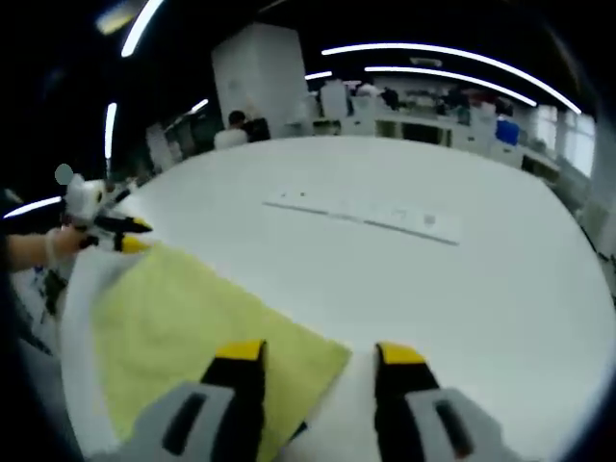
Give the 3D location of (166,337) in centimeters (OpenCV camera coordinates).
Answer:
(-14.8, 8.6, 14.3)

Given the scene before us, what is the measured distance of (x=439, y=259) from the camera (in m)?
0.185

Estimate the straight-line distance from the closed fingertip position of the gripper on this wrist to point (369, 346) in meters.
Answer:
0.031

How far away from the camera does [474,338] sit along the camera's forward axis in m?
0.113

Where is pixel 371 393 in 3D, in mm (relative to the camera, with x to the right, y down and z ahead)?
(35, 94, 105)

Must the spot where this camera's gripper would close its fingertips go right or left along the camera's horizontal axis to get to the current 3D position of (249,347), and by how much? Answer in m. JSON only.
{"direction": "left", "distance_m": 0.048}

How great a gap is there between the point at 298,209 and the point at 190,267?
177 millimetres

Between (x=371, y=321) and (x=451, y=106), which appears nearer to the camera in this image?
(x=371, y=321)

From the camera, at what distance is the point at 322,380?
0.374ft

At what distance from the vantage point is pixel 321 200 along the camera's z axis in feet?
1.019

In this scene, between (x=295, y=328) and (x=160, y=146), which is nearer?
(x=295, y=328)

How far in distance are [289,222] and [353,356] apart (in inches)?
7.72

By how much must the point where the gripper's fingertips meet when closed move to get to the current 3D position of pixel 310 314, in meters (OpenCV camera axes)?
(-0.017, -0.002, 0.033)

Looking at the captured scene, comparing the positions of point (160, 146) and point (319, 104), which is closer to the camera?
point (319, 104)

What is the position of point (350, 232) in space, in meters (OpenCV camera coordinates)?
(0.041, -0.021, 0.240)

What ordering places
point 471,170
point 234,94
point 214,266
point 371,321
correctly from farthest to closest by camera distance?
point 234,94
point 471,170
point 214,266
point 371,321

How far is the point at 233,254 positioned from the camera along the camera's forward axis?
0.775ft

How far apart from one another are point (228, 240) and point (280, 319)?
158 mm

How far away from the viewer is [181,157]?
14.071 feet

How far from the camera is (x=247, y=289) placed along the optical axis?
0.624ft

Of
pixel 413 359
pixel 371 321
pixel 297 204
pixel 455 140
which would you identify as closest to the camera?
pixel 413 359

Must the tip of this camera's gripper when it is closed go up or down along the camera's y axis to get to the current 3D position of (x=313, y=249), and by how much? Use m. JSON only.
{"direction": "up", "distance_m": 0.055}

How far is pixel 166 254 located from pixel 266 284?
0.654 ft

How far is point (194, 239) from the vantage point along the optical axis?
28.4 centimetres

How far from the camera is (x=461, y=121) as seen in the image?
323.6 cm

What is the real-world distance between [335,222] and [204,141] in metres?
5.530

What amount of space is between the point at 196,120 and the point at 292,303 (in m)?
5.807
